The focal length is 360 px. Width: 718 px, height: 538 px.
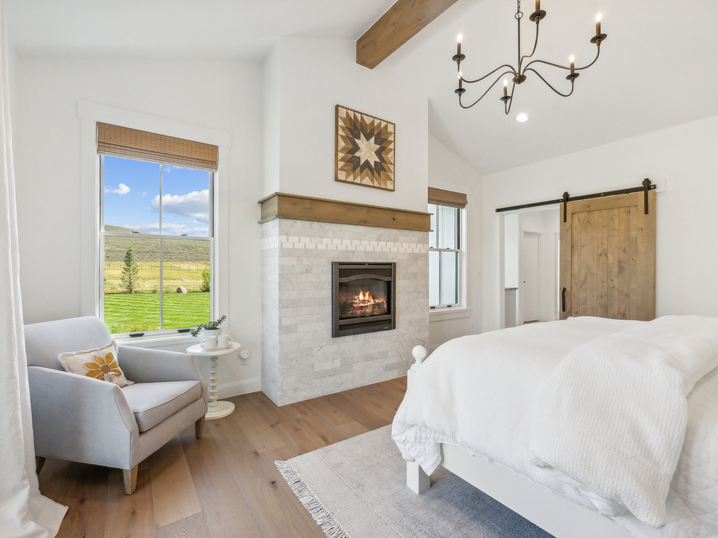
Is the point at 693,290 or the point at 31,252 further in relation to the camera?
the point at 693,290

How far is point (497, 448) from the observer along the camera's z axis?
1.28m

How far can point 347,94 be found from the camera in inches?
132

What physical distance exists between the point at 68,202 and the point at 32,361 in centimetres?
118

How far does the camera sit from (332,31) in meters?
3.11

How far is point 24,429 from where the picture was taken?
1.62 meters

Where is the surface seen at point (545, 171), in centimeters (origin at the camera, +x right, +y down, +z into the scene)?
(239, -125, 457)

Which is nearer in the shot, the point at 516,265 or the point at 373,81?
the point at 373,81

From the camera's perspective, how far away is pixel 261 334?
332 cm

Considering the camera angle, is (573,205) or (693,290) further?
(573,205)

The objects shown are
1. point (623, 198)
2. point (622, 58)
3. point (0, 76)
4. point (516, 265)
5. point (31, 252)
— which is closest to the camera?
point (0, 76)

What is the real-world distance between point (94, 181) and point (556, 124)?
441 centimetres

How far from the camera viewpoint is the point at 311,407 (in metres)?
2.93

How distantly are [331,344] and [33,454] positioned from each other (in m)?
2.02

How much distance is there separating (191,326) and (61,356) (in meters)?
1.09

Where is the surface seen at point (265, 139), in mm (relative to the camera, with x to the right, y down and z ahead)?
(-850, -1190, 3276)

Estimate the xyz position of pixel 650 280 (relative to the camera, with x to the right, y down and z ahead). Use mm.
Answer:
(3009, 122, 3670)

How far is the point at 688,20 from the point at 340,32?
266 cm

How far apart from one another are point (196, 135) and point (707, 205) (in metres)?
4.67

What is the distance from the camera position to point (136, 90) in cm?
277

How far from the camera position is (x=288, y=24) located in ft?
9.26

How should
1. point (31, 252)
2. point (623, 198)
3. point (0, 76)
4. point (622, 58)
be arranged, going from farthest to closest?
point (623, 198) → point (622, 58) → point (31, 252) → point (0, 76)

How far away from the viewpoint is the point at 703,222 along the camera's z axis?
132 inches
